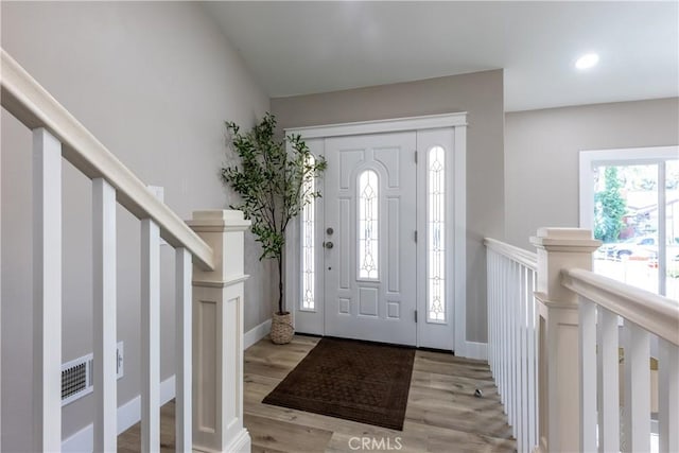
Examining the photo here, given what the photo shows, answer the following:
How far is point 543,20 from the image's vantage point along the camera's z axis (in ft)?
7.05

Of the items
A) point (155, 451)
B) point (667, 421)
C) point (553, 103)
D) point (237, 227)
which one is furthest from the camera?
point (553, 103)

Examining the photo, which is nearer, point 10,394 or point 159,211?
point 159,211

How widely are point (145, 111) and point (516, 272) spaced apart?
2320 millimetres

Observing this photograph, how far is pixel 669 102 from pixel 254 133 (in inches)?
163

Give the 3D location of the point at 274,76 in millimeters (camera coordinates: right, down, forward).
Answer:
(-627, -1438, 2938)

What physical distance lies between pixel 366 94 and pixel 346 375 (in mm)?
2446

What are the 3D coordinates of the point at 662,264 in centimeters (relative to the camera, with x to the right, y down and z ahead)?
(332, 39, 314)

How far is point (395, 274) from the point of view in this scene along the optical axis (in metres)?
2.84

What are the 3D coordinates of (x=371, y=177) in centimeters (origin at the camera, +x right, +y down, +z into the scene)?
(31, -47, 291)

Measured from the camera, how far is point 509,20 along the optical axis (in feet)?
7.13

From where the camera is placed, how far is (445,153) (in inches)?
106

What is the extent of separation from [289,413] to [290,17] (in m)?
2.77

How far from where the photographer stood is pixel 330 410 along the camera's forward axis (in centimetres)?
183

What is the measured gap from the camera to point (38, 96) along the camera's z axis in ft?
1.74

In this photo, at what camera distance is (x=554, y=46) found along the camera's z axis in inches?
92.3

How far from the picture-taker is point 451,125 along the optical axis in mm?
2643

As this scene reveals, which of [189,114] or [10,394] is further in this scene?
[189,114]

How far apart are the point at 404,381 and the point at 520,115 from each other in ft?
10.3

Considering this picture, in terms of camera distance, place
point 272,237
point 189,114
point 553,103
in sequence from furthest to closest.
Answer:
point 553,103
point 272,237
point 189,114

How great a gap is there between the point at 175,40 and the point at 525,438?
304 cm

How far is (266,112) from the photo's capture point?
3.12 metres

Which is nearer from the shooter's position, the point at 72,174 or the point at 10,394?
the point at 10,394
